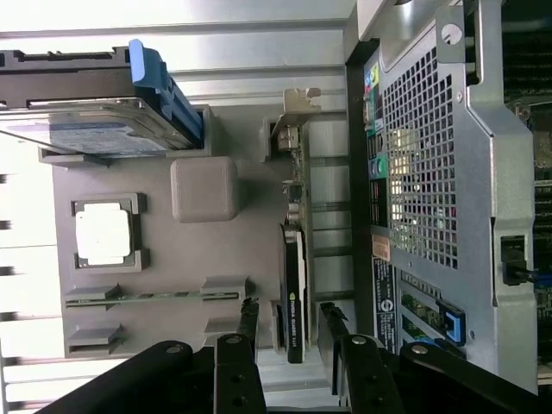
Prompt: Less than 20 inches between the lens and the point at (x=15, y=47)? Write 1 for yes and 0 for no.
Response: 1

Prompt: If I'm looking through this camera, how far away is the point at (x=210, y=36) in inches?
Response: 11.5

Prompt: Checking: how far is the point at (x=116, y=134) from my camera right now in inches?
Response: 7.6

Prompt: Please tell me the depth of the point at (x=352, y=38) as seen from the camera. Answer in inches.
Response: 10.2

